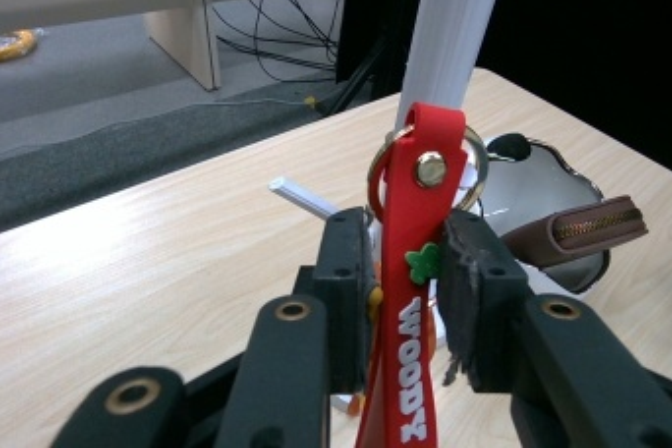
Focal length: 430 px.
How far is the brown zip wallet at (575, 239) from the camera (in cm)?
23.8
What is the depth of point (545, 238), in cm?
24.0
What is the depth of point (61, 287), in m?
0.302
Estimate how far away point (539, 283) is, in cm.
25.1
